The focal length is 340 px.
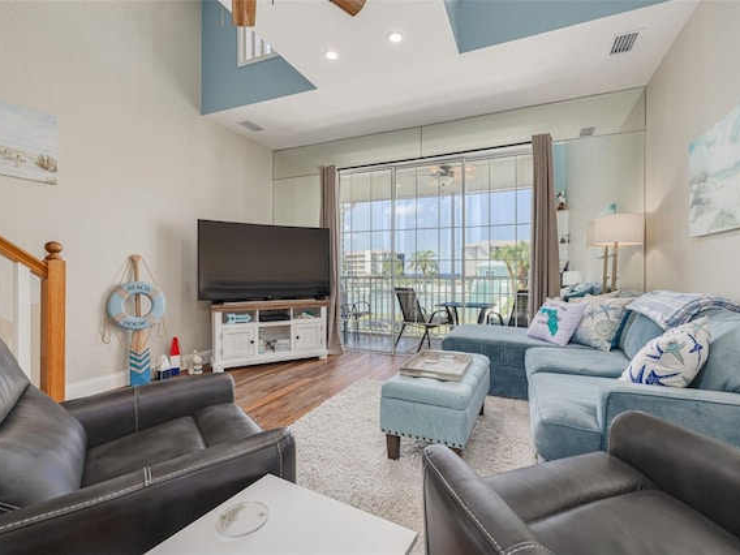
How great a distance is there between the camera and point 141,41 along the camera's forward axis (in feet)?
11.0

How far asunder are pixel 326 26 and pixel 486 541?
2.97 m

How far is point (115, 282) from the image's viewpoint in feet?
10.4

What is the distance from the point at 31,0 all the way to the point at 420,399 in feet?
12.9

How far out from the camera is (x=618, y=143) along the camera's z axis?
132 inches

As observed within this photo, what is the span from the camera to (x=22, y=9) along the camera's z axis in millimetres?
2572

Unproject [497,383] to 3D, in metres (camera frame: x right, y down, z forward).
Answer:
(1.04, 0.86, 2.75)

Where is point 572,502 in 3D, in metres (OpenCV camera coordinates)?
(0.57, 0.63, 0.95)

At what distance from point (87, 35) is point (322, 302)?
320 centimetres

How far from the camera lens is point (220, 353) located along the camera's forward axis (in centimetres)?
370

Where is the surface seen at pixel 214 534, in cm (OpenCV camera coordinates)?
(-32, 52, 71)

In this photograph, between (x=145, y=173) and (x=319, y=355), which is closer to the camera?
(x=145, y=173)

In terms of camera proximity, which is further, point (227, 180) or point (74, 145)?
point (227, 180)

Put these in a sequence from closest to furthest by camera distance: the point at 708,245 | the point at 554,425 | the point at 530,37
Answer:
the point at 554,425 < the point at 708,245 < the point at 530,37

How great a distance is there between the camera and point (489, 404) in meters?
2.60

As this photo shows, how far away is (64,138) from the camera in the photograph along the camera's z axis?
2810mm

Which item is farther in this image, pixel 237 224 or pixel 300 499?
pixel 237 224

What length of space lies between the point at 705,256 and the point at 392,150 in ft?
10.6

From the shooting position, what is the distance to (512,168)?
4.54 meters

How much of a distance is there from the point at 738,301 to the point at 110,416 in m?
3.07

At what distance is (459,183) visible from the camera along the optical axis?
177 inches

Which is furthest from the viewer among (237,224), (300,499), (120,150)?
(237,224)

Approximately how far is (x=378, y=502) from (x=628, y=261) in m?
3.39
